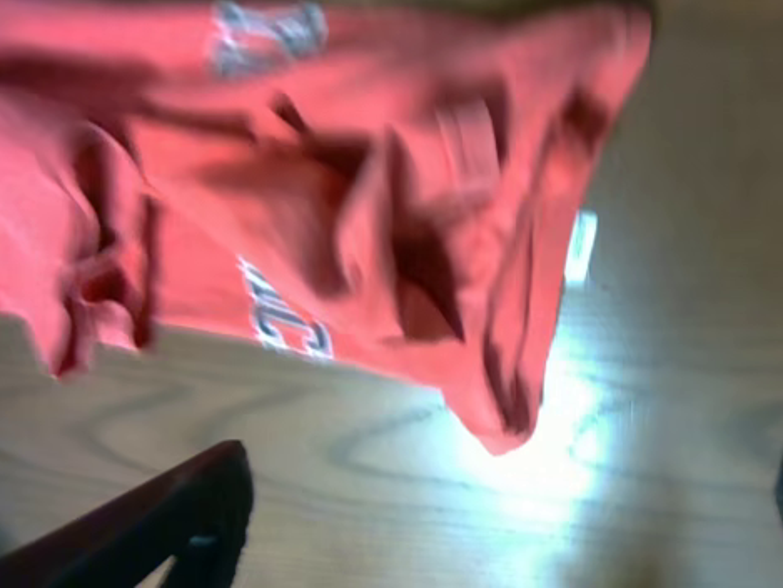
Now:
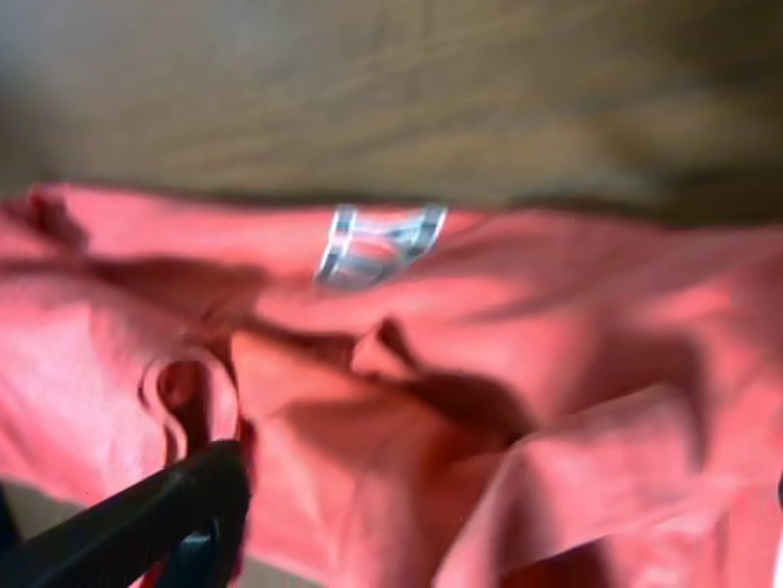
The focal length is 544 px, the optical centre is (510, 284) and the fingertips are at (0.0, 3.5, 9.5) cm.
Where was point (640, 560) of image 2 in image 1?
[478, 246]
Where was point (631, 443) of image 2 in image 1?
[461, 129]
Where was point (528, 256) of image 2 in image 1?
[392, 36]
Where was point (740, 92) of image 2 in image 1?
out of view
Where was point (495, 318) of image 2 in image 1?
[365, 83]
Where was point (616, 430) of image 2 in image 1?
[452, 119]
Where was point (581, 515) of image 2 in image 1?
[435, 177]
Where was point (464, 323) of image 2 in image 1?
[342, 91]
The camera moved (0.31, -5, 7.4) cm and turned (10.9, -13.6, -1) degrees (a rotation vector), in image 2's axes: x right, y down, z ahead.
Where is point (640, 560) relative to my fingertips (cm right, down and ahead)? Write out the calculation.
Match in image 1: (478, 246)
Lens distortion: small
Corrected for the turn = (478, 246) rotated by (-10.9, 13.6, 1) degrees = (609, 351)
Parallax in y = 351 − 560 = -209 px
Pixels from centre = 351 − 284 = 67 px
Depth = (focal length × move down − pixels from centre × move ahead) ÷ parallax = (544 × (-5) − 67 × 7.4) ÷ (-209) = (-2720 − 495.8) ÷ (-209) = -3215.8 ÷ (-209) = 15.4 cm
Right of the camera = (x − centre x) × depth ÷ focal length = (640 − 510) × 15.4 ÷ 544 = 3.7 cm
Down from the camera = (y − centre y) × depth ÷ focal length = (560 − 284) × 15.4 ÷ 544 = 7.8 cm
Offset = (right, down, depth) − fingertips = (3.7, 7.8, 15.4) − (0.0, 3.5, 9.5) = (3.7, 4.3, 5.9) cm
If I closed now, would that point be between the fingertips? no
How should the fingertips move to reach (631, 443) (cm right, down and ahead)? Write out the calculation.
Match in image 1: (461, 129)
Lens distortion: small
Corrected for the turn = (461, 129) rotated by (-10.9, 13.6, 1) degrees = (592, 236)
Parallax in y = 236 − 443 = -207 px
Pixels from centre = 236 − 284 = -48 px
Depth = (focal length × move down − pixels from centre × move ahead) ÷ parallax = (544 × (-5) − (-48) × 7.4) ÷ (-207) = (-2720 − (-355.2)) ÷ (-207) = -2364.8 ÷ (-207) = 11.4 cm
Right of the camera = (x − centre x) × depth ÷ focal length = (631 − 510) × 11.4 ÷ 544 = 2.5 cm
Down from the camera = (y − centre y) × depth ÷ focal length = (443 − 284) × 11.4 ÷ 544 = 3.3 cm
Offset = (right, down, depth) − fingertips = (2.5, 3.3, 11.4) − (0.0, 3.5, 9.5) = (2.5, -0.2, 1.9) cm
If I closed now, would that point be between the fingertips? no
